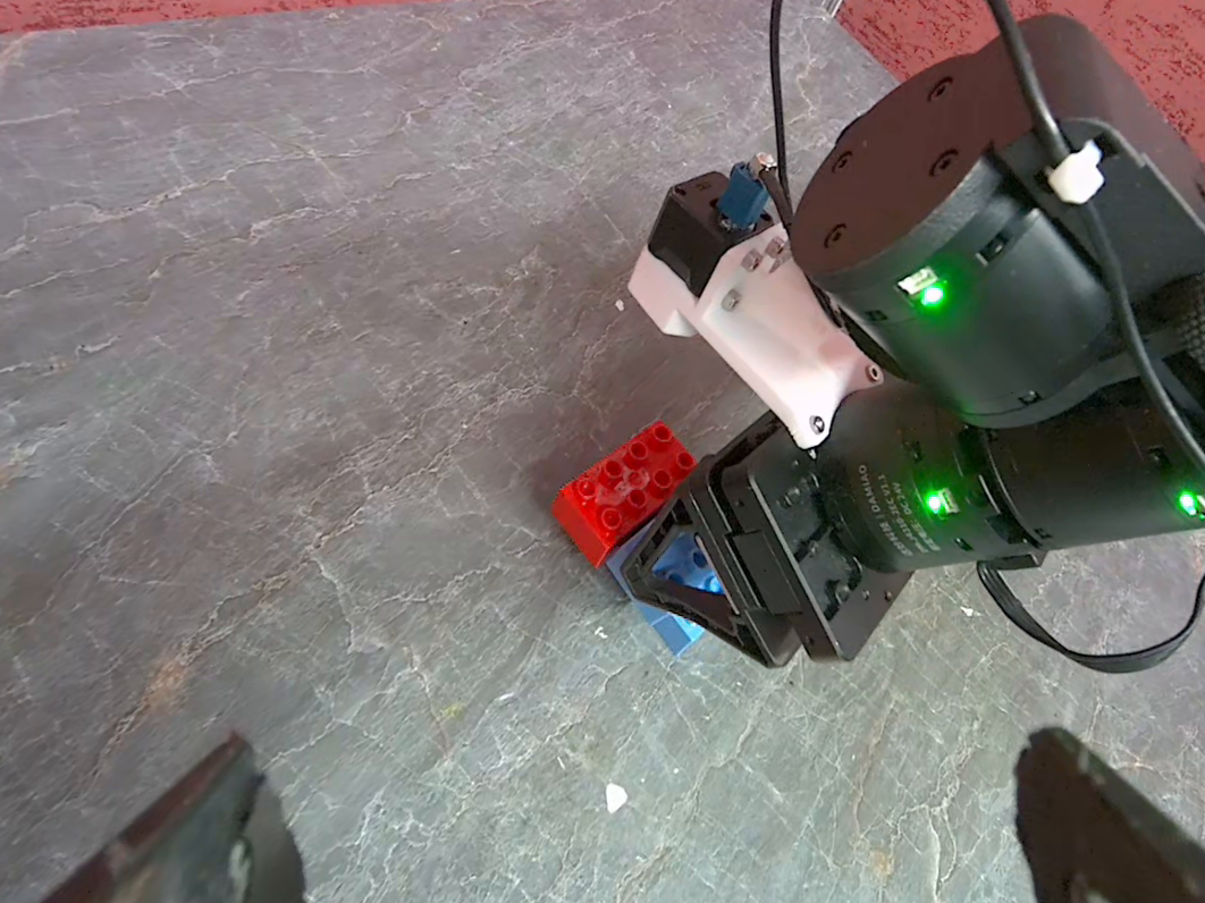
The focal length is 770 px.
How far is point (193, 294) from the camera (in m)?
0.358
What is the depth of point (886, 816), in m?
0.330
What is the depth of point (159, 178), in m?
0.389
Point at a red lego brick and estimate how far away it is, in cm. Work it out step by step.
Pixel: (603, 507)
Opposite edges: (572, 537), (675, 436)
Span in pixels = √((675 − 572)² + (537 − 436)²) = 144 px
True span ≈ 6.6 cm
Distance = focal length × true span ÷ span in pixels = 770 × 6.6 ÷ 144 = 35.3 cm
